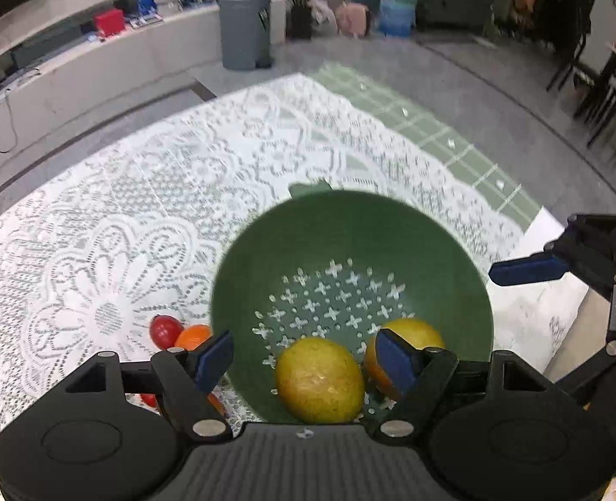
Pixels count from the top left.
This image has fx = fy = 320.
### How far is pixel (509, 51) from where the picture was taken? Tell me briefly.
I'd say 238 cm.

### How far is pixel (285, 346) from where the picture was taken? Tell me briefly.
I'd say 26 cm.

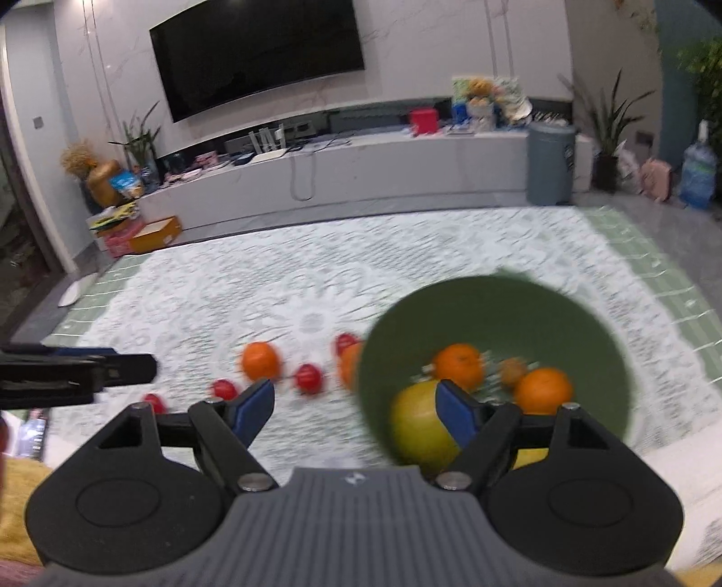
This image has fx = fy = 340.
### How far is pixel (428, 207) from where the picture was taken? Tell me briefly.
I'd say 158 cm.

### How far is pixel (377, 84) from where the picture was taken? Tell me briefly.
I'd say 158 cm.

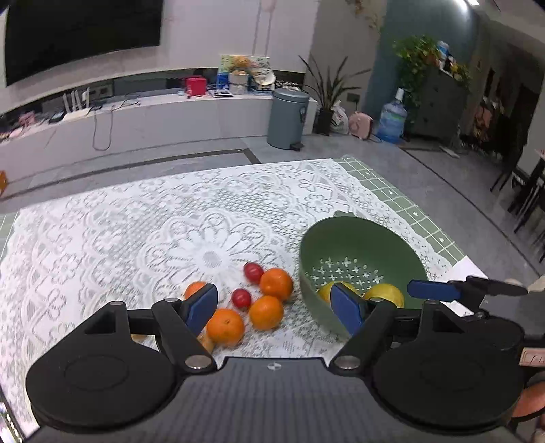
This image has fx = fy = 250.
### How far is pixel (252, 250) from where the picture was taken? Tell me briefly.
I'd say 43 cm.

### How far is pixel (369, 149) from where the picture was taken? Tell me briefly.
I'd say 205 cm.

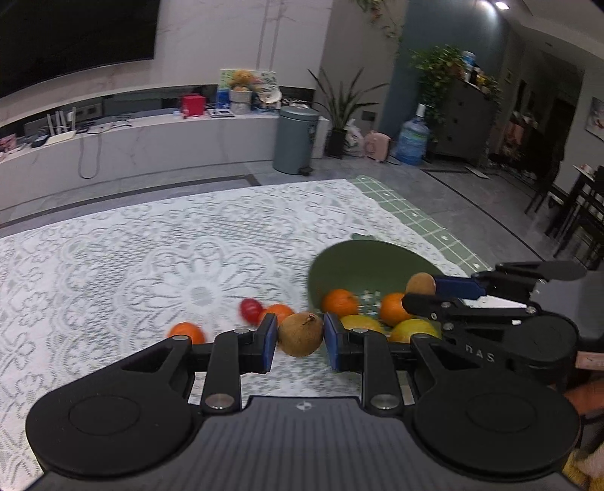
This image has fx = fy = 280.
### How far is pixel (389, 164) from where the picture was taken? Tell me briefly.
I'd say 229 cm.

### How far is pixel (499, 125) from where the picture was taken? Tell me briefly.
I'd say 335 cm.

